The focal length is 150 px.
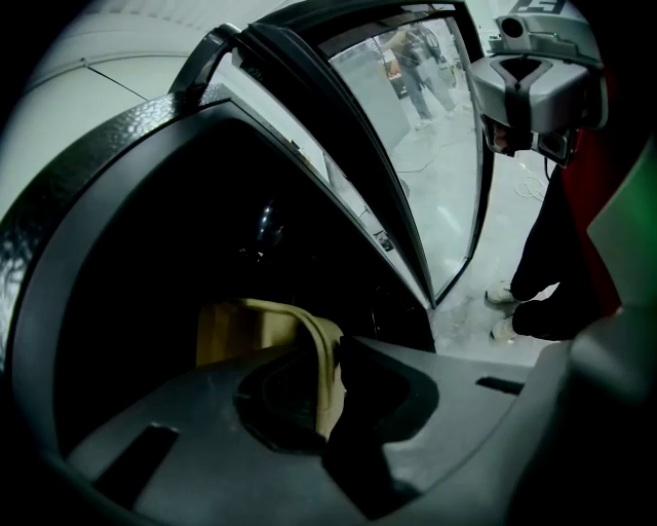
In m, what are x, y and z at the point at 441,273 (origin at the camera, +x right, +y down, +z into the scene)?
(0.639, 0.065, 0.769)

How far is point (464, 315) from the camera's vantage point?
674 millimetres

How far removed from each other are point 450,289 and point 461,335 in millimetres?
268

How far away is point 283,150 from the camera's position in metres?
0.10

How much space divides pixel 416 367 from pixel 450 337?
96.1 cm

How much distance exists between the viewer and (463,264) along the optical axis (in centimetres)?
72.5

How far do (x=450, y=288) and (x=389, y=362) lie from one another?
96.2 centimetres

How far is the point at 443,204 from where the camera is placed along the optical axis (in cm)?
94.3

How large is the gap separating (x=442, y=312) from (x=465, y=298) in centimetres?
15.5

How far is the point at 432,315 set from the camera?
0.78 metres

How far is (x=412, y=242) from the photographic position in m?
0.22

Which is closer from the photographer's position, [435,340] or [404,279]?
[404,279]

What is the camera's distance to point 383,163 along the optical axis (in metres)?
0.11

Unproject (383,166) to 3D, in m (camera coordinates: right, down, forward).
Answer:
(0.046, -0.081, 0.116)

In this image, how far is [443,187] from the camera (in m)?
0.97
